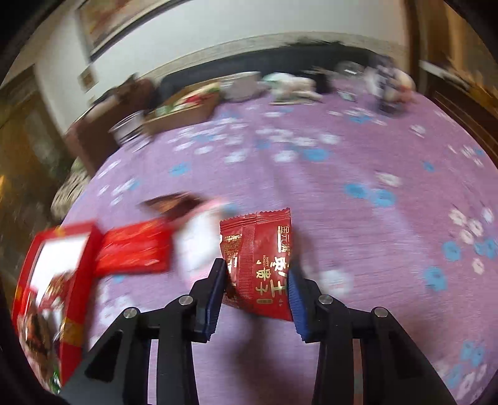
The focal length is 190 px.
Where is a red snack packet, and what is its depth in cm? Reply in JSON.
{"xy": [259, 242], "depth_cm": 11.3}
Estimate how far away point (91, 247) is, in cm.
15.6
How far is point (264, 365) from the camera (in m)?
0.09
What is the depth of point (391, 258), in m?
0.12
